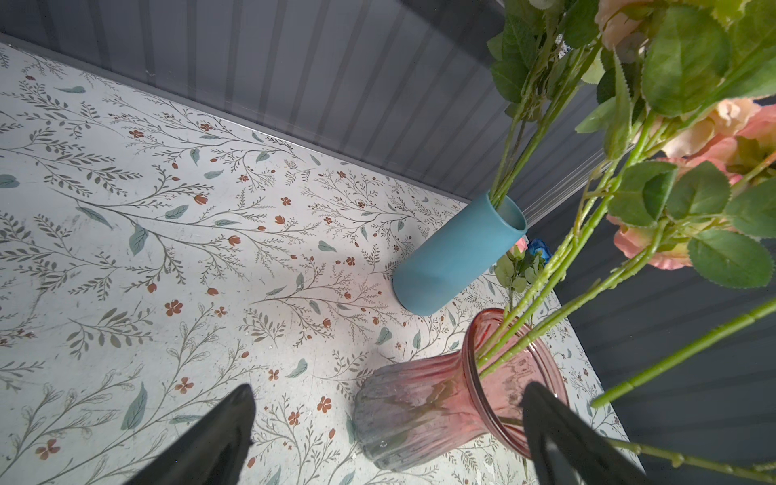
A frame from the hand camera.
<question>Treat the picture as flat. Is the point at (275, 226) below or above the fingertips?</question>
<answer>Above</answer>
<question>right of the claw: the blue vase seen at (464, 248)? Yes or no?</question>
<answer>Yes</answer>
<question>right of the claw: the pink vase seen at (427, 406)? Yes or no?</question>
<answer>Yes</answer>
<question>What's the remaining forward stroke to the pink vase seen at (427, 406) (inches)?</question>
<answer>Approximately 3.7 inches</answer>
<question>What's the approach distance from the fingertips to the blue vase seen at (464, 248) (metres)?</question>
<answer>Approximately 0.253 metres</answer>
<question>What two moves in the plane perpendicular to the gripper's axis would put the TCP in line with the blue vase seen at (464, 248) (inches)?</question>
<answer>Right by 4.0 inches; down by 3.1 inches</answer>
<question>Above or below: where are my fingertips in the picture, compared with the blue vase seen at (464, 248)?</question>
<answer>Below</answer>
